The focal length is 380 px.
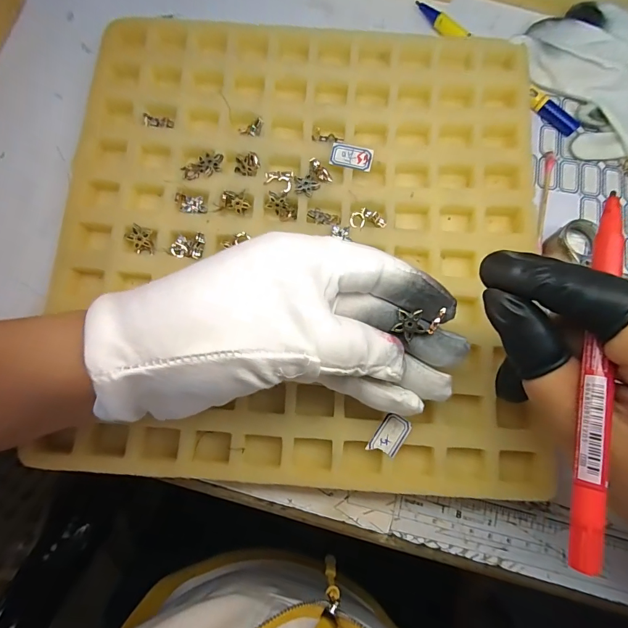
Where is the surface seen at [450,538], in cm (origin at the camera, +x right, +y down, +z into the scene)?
(7.1, 11.7, 19.8)

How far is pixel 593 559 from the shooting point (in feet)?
0.376

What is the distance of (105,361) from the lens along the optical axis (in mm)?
118

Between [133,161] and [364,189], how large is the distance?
5.27 inches

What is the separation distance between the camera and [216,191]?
0.704 ft

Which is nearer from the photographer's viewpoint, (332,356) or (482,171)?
(332,356)

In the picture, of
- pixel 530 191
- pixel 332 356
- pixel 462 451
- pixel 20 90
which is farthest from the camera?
pixel 20 90

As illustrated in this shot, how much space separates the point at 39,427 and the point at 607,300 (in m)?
0.214

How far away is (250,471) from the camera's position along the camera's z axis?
186 millimetres

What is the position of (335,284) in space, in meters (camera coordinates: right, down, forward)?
(0.008, -0.012, 0.150)

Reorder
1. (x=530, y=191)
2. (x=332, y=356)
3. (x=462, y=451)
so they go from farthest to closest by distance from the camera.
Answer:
(x=530, y=191) > (x=462, y=451) > (x=332, y=356)

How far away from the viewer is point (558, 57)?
243 millimetres

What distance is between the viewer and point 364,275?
0.153 meters

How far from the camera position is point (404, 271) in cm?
15.7

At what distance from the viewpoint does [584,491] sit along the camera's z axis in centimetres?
11.9

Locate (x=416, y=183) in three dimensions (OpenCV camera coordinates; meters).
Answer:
(0.060, -0.076, 0.221)

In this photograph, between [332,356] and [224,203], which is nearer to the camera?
[332,356]

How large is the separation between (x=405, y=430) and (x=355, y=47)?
0.226 m

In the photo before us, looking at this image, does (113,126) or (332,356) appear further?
(113,126)

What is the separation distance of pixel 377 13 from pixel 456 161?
0.132 meters

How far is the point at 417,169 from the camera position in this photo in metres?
0.222

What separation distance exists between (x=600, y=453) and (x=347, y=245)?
0.362 ft
